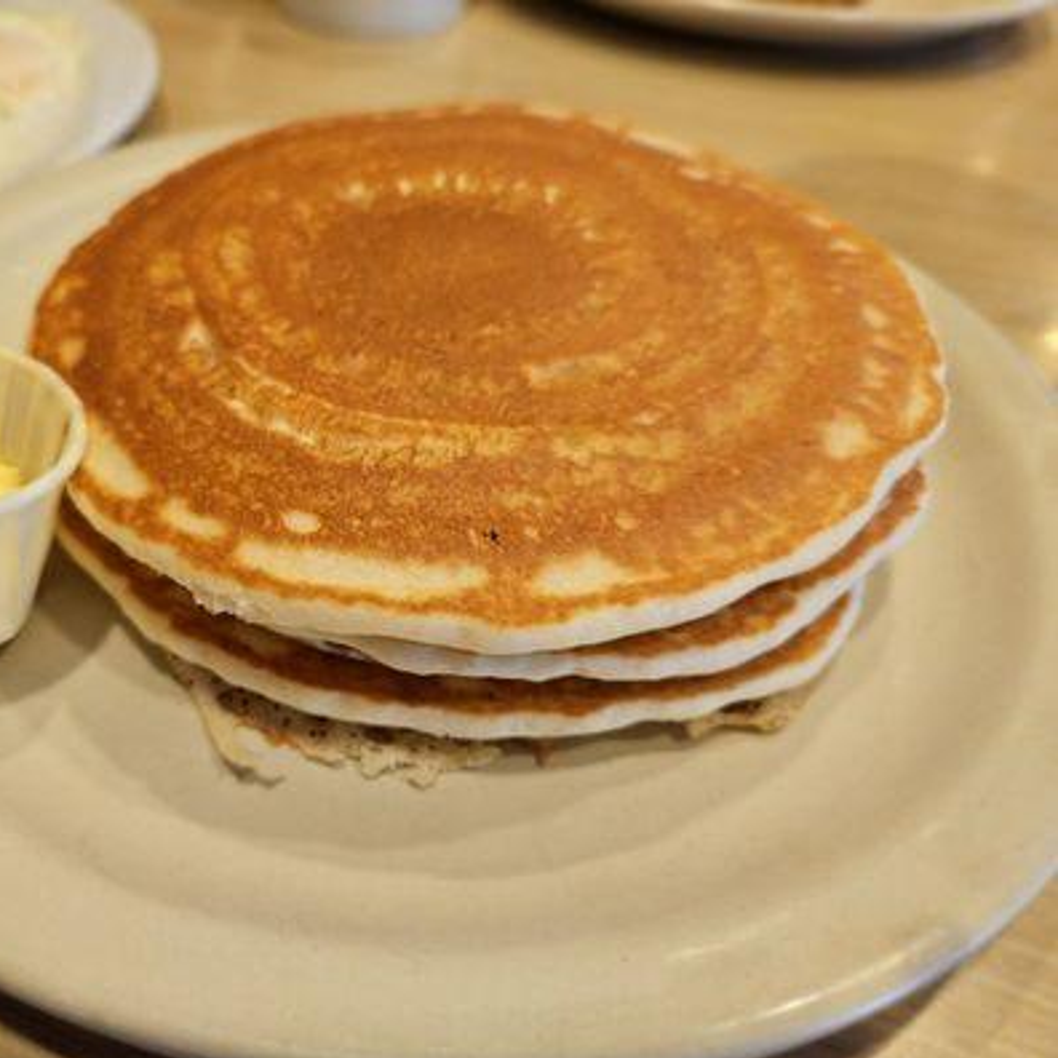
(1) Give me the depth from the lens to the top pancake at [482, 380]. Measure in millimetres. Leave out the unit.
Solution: 330
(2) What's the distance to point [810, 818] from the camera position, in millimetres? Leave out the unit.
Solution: 306
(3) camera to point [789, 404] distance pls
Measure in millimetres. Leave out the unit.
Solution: 331
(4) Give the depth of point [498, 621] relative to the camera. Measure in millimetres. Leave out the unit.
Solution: 298
